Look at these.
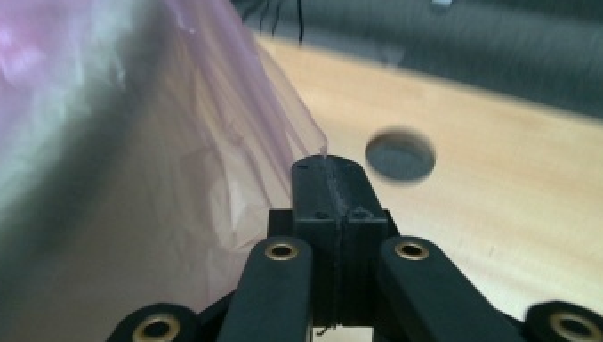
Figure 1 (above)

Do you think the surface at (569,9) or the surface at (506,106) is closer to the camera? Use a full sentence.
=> Between the surface at (569,9) and the surface at (506,106), the one closer to the camera is the surface at (506,106).
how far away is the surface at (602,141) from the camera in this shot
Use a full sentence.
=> Measured from the camera, the surface at (602,141) is 10.9 in away.
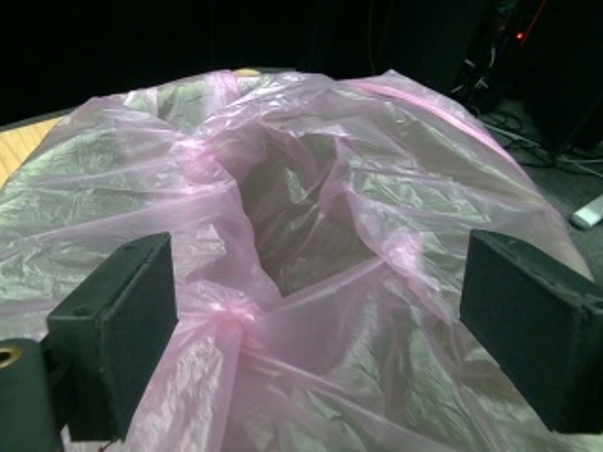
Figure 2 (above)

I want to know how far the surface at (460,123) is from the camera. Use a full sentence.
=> Along the camera's viewing axis, the surface at (460,123) is 7.2 in out.
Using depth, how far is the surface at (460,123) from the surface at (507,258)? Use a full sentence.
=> The surface at (507,258) lies at a distance from the surface at (460,123) of about 4.6 in.
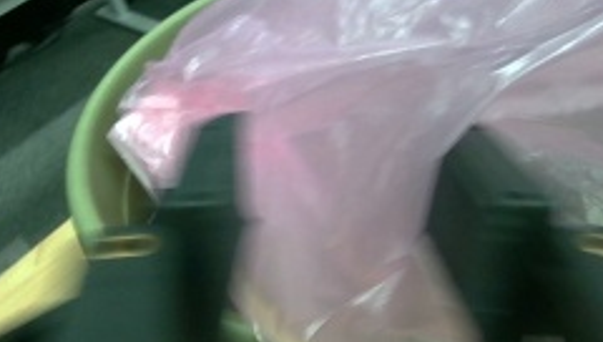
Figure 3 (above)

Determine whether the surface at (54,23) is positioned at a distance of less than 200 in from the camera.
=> Yes
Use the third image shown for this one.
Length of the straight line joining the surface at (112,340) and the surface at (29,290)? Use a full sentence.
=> The surface at (29,290) lies at a distance from the surface at (112,340) of about 16.1 in.
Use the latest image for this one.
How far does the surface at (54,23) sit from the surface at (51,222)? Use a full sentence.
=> The direct distance between the surface at (51,222) and the surface at (54,23) works out to 42.3 in.
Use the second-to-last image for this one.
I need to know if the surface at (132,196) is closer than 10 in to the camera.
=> Yes
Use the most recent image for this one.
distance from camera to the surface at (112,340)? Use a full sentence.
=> Measured from the camera, the surface at (112,340) is 2.3 in away.
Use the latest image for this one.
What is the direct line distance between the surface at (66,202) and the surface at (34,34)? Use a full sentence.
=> The distance of the surface at (66,202) from the surface at (34,34) is about 38.8 in.
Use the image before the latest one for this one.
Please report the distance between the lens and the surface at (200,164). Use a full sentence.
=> By my estimate, the surface at (200,164) is 6.3 in from the camera.
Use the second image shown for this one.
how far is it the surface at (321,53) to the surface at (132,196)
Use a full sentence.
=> The surface at (132,196) lies at a distance from the surface at (321,53) of about 57.8 in.
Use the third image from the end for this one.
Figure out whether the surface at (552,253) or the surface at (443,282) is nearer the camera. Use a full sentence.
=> Between the surface at (443,282) and the surface at (552,253), the one that comes first in depth is the surface at (443,282).
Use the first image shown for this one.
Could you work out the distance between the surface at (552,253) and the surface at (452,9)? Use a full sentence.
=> The distance of the surface at (552,253) from the surface at (452,9) is about 56.1 in.
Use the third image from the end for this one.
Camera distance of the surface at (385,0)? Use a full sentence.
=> Relative to the camera, the surface at (385,0) sits at a depth of 58.6 in.
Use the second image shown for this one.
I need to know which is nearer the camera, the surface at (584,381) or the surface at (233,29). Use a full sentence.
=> Of the surface at (584,381) and the surface at (233,29), the shallower in depth is the surface at (584,381).
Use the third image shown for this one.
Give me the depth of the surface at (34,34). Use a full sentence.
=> Relative to the camera, the surface at (34,34) sits at a depth of 82.4 in.
